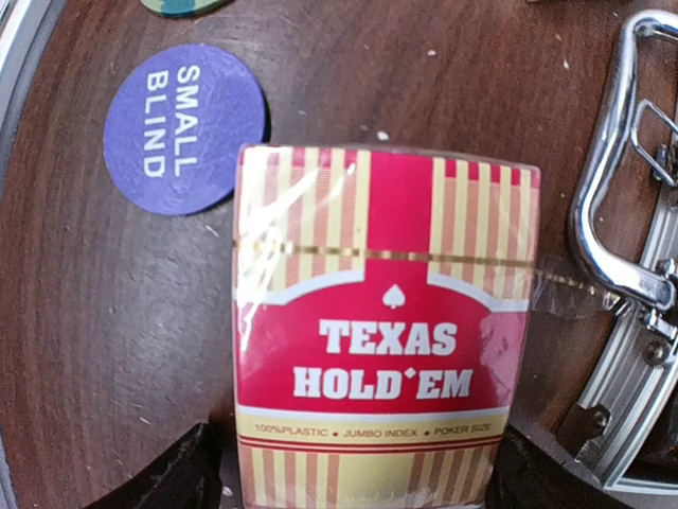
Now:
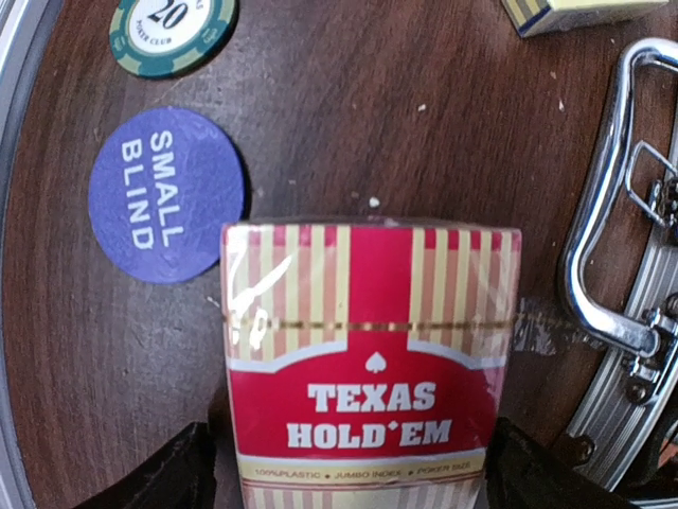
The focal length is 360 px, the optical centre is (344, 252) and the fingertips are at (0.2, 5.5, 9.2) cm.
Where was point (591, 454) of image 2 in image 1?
[606, 424]
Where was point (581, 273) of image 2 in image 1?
[591, 222]
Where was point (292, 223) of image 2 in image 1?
[312, 145]
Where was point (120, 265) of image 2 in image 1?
[125, 192]
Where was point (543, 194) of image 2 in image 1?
[551, 145]
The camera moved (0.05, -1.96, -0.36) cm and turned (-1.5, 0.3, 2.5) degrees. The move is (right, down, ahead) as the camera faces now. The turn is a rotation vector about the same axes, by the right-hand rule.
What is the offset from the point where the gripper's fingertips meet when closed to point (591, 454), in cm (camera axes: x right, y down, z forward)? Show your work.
Same point in image 1: (606, 424)
Lens distortion: too large to triangulate
Depth by eye ≈ 8.4 cm
Right of the camera ≈ 8.0 cm
Down from the camera ≈ 6.5 cm
Offset = (right, down, depth) − fingertips = (8.0, 6.5, 8.4) − (0.2, 5.5, 9.2) = (7.8, 1.0, -0.8) cm
Would the fingertips close on that exact spot? no
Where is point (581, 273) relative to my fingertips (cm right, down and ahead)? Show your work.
Same point in image 1: (591, 222)
Lens distortion: too large to triangulate
Depth by eye ≈ 8.6 cm
Right of the camera ≈ 6.7 cm
Down from the camera ≈ 0.6 cm
Offset = (right, down, depth) − fingertips = (6.7, 0.6, 8.6) − (0.2, 5.5, 9.2) = (6.5, -4.9, -0.6) cm
Would the fingertips close on that exact spot? no
